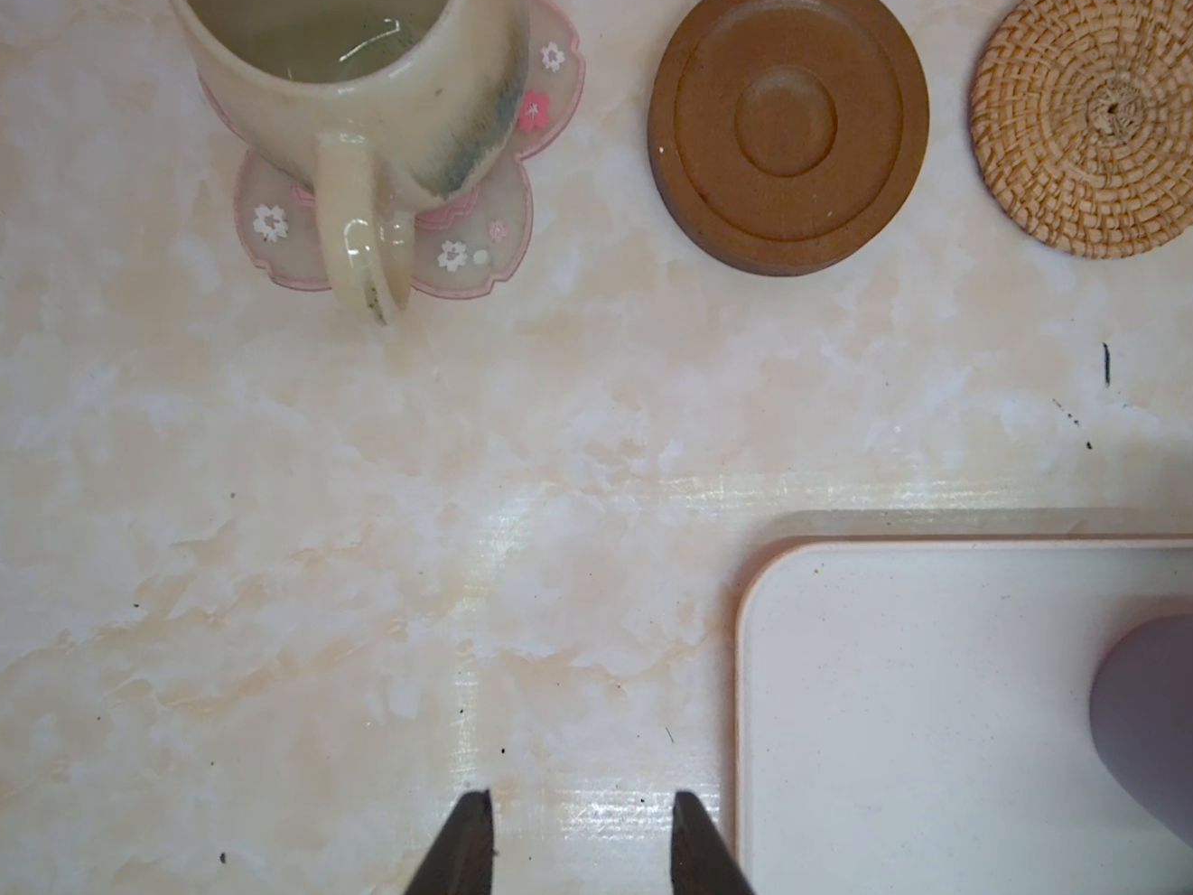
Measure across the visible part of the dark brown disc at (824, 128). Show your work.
Physical size ≈ 10.8 cm
Endpoints: (653, 92), (924, 150)
Apparent size = √((924 - 653)² + (150 - 92)²) = 277 px
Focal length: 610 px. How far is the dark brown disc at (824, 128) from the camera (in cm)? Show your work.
Depth = focal length · physical size / apparent size = 610 · 10.8 / 277 = 23.8 cm
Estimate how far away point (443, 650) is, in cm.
25.0
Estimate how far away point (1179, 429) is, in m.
0.248
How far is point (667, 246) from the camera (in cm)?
24.8
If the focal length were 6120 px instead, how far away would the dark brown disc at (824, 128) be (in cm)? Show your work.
Depth = focal length · physical size / apparent size = 6120 · 10.8 / 277 = 238.6 cm
